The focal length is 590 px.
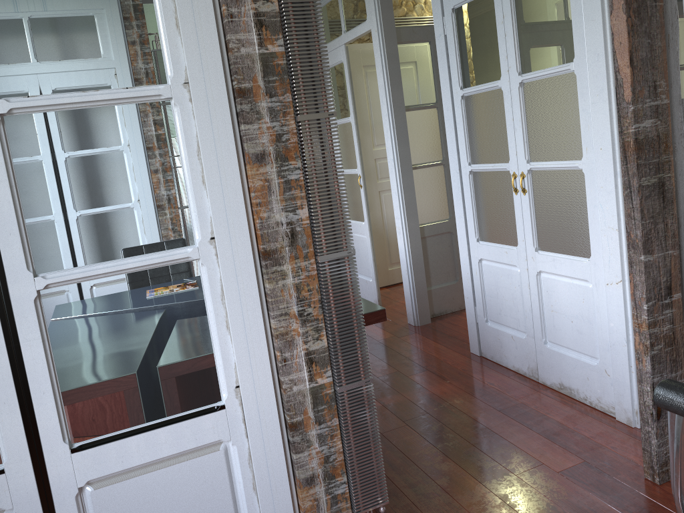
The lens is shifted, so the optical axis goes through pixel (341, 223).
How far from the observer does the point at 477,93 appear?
3246mm

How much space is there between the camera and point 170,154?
5.14 feet

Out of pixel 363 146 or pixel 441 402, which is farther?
pixel 363 146

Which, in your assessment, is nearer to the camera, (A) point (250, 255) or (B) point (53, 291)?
(B) point (53, 291)

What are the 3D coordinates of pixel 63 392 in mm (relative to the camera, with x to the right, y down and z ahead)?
(-709, 431, 1507)

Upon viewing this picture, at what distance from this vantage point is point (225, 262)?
1.61 m

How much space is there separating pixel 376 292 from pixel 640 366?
2915 mm

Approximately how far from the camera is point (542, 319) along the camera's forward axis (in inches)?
121

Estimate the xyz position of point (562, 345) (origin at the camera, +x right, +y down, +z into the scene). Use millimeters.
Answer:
(1106, 614, 2971)

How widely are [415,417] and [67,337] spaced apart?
6.40ft

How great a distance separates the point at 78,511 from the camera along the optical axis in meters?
1.53

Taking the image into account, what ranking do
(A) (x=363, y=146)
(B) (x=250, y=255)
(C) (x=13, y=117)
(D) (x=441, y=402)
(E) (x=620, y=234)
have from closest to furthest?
(C) (x=13, y=117) < (B) (x=250, y=255) < (E) (x=620, y=234) < (D) (x=441, y=402) < (A) (x=363, y=146)

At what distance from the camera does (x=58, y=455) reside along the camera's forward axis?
1.50 meters

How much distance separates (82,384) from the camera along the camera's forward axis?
152 centimetres

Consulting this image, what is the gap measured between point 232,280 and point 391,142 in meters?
2.78

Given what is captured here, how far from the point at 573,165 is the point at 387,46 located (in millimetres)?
1900

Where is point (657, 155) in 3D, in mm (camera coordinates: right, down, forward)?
(1102, -236, 2065)

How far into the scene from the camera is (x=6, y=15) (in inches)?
55.2

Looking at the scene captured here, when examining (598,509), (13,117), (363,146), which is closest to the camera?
(13,117)

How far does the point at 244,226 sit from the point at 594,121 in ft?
5.43

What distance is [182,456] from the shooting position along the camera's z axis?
1.64 m

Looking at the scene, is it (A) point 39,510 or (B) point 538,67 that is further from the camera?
(B) point 538,67

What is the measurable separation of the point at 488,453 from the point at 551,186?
1.26 metres
